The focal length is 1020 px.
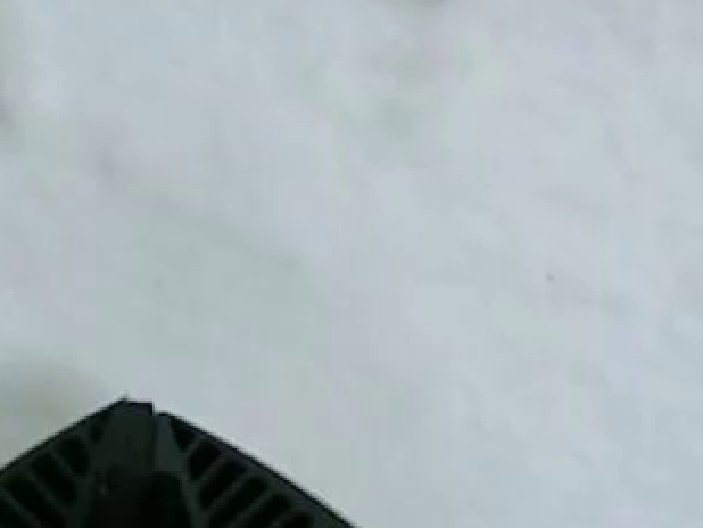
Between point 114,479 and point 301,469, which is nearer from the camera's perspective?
point 114,479

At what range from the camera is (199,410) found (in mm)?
134

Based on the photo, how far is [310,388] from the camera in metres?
0.134

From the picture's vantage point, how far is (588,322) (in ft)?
0.451

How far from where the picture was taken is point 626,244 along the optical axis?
0.139 meters

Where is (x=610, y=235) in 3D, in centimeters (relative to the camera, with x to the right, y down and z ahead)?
(3.3, -0.4, 13.9)

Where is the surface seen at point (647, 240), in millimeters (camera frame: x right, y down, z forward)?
(38, -3, 139)

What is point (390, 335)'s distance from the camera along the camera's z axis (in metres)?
0.136

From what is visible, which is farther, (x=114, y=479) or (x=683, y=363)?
(x=683, y=363)

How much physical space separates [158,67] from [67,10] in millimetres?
15

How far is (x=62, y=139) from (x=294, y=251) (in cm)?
3.5

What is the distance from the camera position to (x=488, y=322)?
0.449 feet

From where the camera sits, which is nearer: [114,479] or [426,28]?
[114,479]

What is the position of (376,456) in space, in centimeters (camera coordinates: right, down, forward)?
(0.3, 2.5, 13.4)

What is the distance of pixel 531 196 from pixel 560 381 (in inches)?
0.95

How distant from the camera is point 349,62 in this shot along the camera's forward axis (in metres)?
0.141

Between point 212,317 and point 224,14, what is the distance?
4.2 cm

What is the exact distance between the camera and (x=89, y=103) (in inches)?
5.44

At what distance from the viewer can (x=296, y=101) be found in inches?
5.49

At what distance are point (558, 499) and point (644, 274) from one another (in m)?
0.031

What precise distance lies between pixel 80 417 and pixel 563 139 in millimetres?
73
